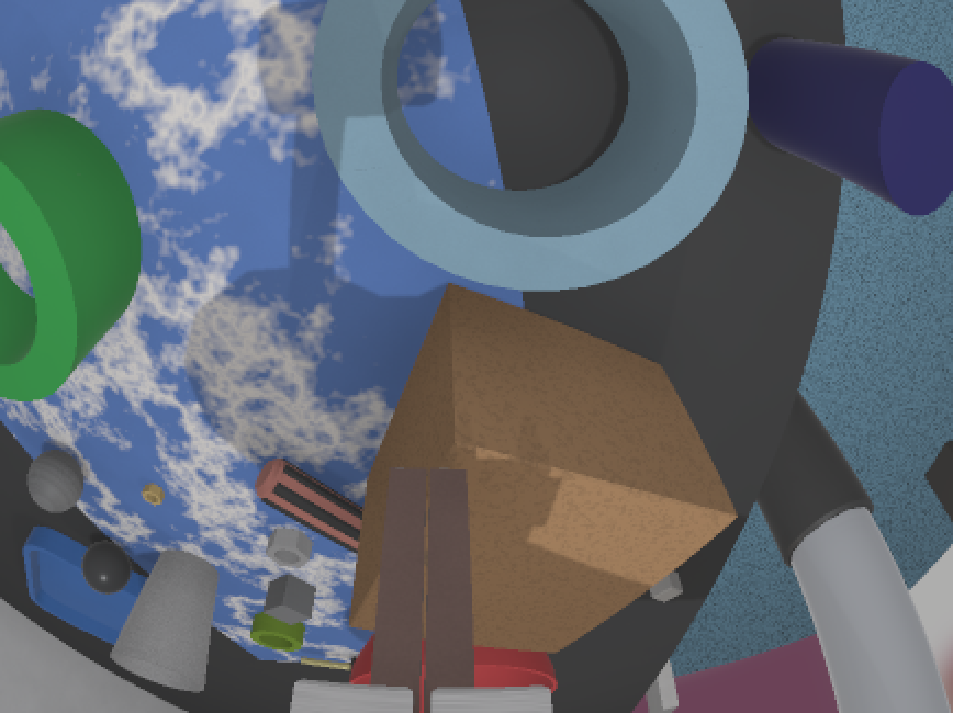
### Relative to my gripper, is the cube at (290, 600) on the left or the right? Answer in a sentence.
To line up with the cube at (290, 600), the gripper must shift left.

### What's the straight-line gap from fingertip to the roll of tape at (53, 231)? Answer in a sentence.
From the fingertips, the distance to the roll of tape at (53, 231) comes to 13.9 centimeters.

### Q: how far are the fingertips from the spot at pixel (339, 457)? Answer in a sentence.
The distance separating the spot at pixel (339, 457) from the fingertips is 13.3 centimeters.

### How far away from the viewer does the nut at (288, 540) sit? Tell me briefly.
The nut at (288, 540) is at a depth of 27.8 centimeters.

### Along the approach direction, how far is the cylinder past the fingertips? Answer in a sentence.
Along where the gripper points, the separation between its tips and the cylinder is 4.0 centimeters.

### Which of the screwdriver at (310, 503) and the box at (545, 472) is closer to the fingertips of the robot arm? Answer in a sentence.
In the comparison of the screwdriver at (310, 503) and the box at (545, 472), the gripper's nearest is the box.

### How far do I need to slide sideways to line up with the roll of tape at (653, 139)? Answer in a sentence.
With respect to the gripper tips, the lateral displacement of the roll of tape at (653, 139) is 6.3 centimeters to the right.

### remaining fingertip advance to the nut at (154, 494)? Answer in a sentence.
The forward offset of the nut at (154, 494) from the gripper's fingertips along the gripper's axis is 8.6 centimeters.

